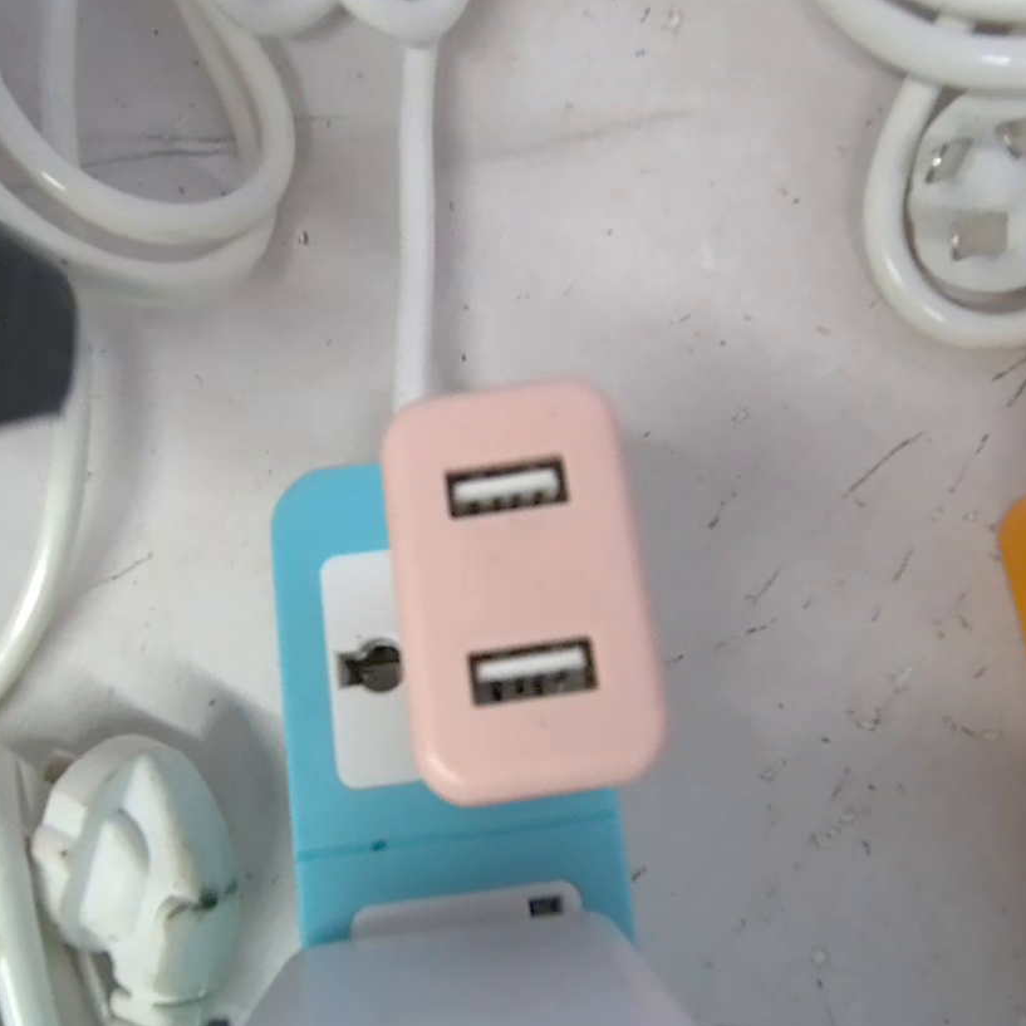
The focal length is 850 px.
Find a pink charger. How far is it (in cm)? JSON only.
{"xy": [531, 659], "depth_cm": 8.9}
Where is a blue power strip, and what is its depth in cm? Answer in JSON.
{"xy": [389, 843], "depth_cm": 12.5}
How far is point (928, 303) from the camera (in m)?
0.165
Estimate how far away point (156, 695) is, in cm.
17.2
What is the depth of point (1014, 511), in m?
0.158
